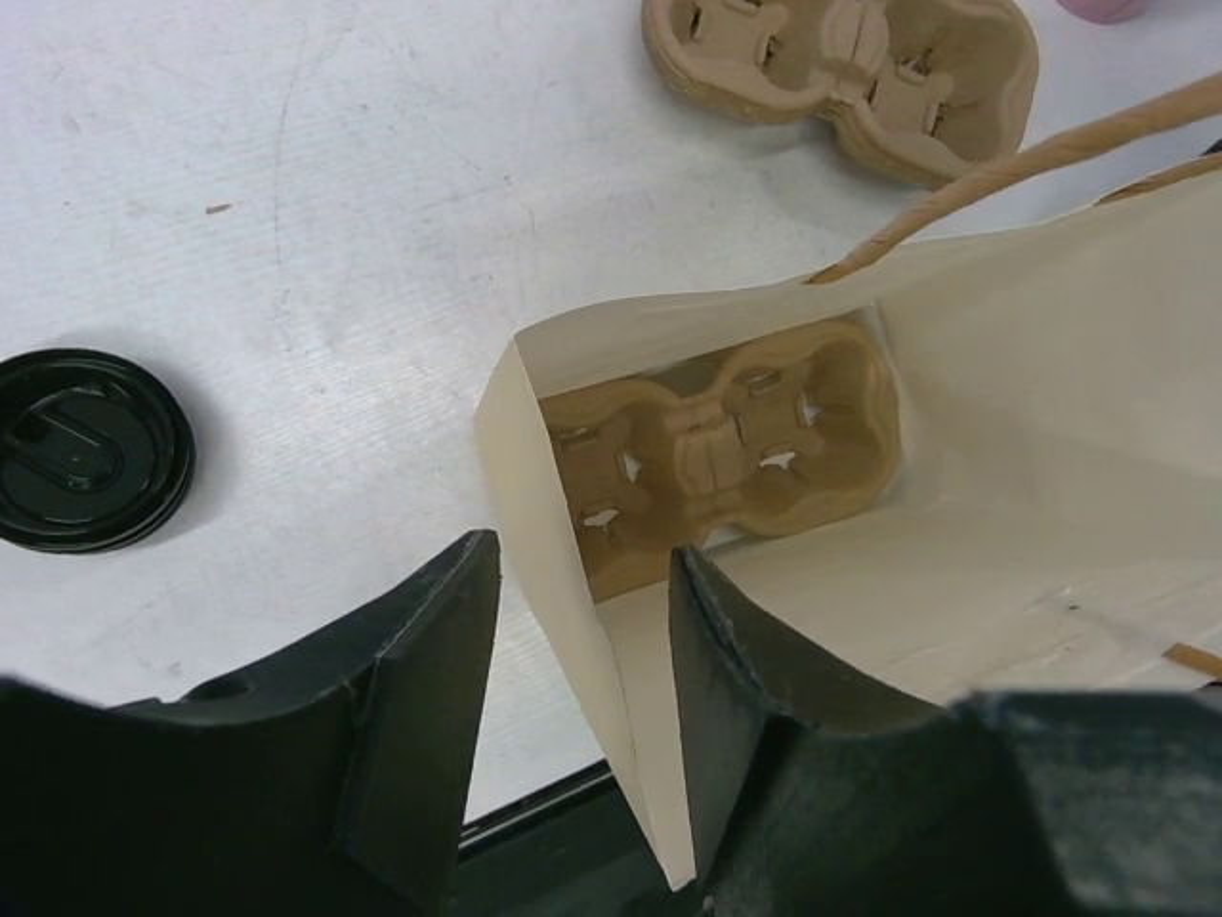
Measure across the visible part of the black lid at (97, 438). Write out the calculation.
True size ≈ 8.9 cm
Opposite edges: (97, 352), (97, 551)
Apparent size = 551 - 352 = 199 px
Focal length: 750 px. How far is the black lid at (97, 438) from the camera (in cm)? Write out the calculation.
Distance = focal length · true size / apparent size = 750 · 8.9 / 199 = 33.5 cm
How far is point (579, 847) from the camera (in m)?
0.420
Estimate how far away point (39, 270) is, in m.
0.360
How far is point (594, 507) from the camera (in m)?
0.411
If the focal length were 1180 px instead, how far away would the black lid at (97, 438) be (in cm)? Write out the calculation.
Distance = focal length · true size / apparent size = 1180 · 8.9 / 199 = 52.8 cm
